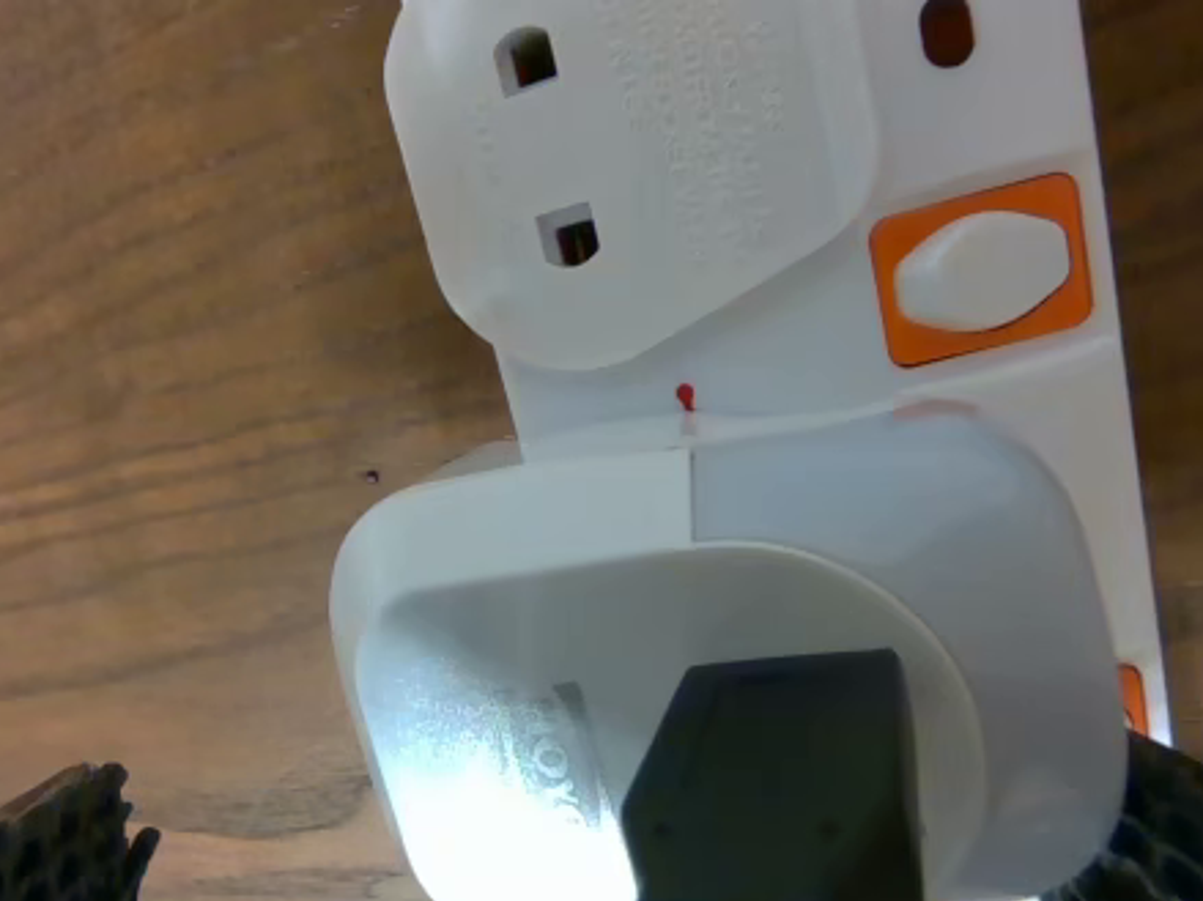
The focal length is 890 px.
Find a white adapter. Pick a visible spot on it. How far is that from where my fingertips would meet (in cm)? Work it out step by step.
Where the fingertips would meet: at (532, 815), depth ≈ 9.5 cm
White adapter: at (757, 193), depth ≈ 8.8 cm
Ahead = object depth - fingertip depth = 8.8 - 9.5 = -0.7 cm
Right of the fingertips ≈ 2.2 cm
Down from the fingertips ≈ -6.4 cm
Total distance = √(ahead² + right² + down²) = √((-0.7)² + 2.2² + (-6.4)²) = 6.8 cm
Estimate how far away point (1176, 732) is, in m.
0.118
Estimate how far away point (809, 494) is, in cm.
7.0
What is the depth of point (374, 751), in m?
0.088
